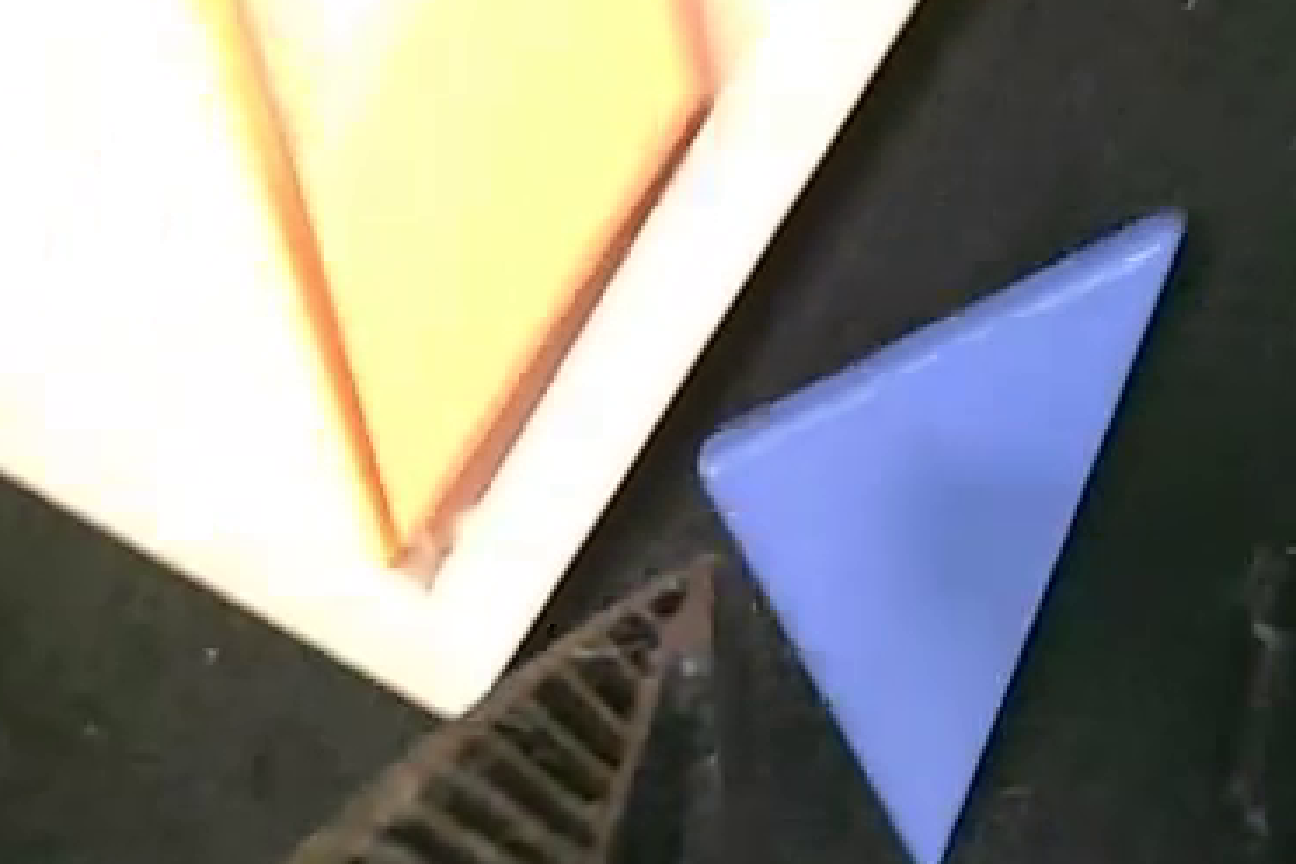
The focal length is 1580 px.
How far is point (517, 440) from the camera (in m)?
0.147
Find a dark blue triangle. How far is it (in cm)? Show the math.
Pixel: (900, 496)
Edges: (736, 422), (1062, 547)
Size in the image = sqrt((1062 - 736)**2 + (547 - 422)**2) = 349 px
Physical size ~ 3.3 cm
Distance from the camera = focal length * physical size / size in the image = 1580 * 3.3 / 349 = 14.9 cm
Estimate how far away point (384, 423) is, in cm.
14.5
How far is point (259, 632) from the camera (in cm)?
15.6
